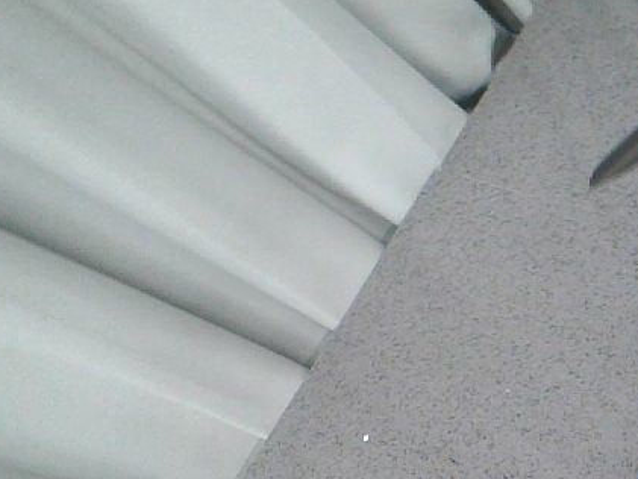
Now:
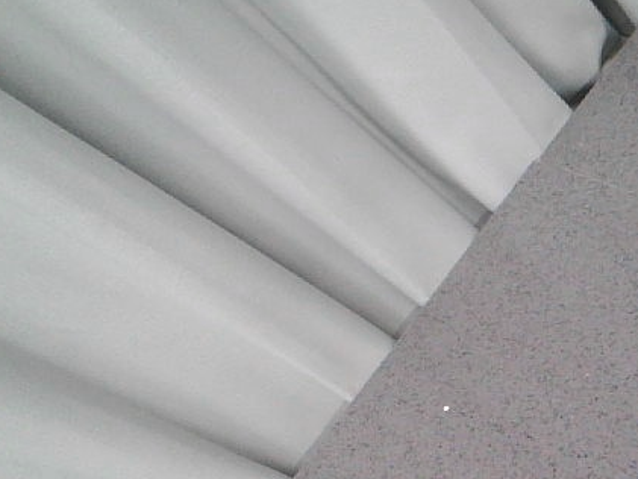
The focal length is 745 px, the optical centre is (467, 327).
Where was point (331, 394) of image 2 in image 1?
[242, 434]
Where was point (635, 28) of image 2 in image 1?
[523, 25]
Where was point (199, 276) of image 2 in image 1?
[74, 330]
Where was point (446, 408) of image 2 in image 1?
[365, 438]
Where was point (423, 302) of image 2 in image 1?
[333, 326]
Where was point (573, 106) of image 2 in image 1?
[469, 111]
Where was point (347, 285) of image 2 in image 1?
[248, 318]
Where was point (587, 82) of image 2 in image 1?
[480, 85]
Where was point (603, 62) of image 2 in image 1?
[495, 63]
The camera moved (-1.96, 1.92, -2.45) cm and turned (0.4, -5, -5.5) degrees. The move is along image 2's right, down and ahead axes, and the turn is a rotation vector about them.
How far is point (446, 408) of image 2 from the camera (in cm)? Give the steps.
In image 1: (365, 438)
Lens distortion: small
With the camera's turn undone = (365, 438) rotated by (-0.4, 5, 5.5) degrees = (420, 435)
Parallax in y = 435 - 408 = 27 px
Pixels from centre = 435 - 327 = 108 px
Depth = (focal length · move down - pixels from centre · move ahead) / parallax = (745 · 1.92 - 108 · (-2.45)) / 27 = (1430.4 - (-264.6)) / 27 = 1695 / 27 = 62.8 cm
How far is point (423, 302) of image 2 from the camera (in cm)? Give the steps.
In image 1: (333, 326)
Lens distortion: small
With the camera's turn undone = (333, 326) rotated by (-0.4, 5, 5.5) degrees = (400, 322)
Parallax in x = 400 - 423 = -23 px
Pixels from centre = 400 - 467 = -67 px
Depth = (focal length · move right - pixels from centre · move ahead) / parallax = (745 · (-1.96) - (-67) · (-2.45)) / (-23) = (-1460.2 - 164.15) / (-23) = -1624.35 / (-23) = 70.6 cm
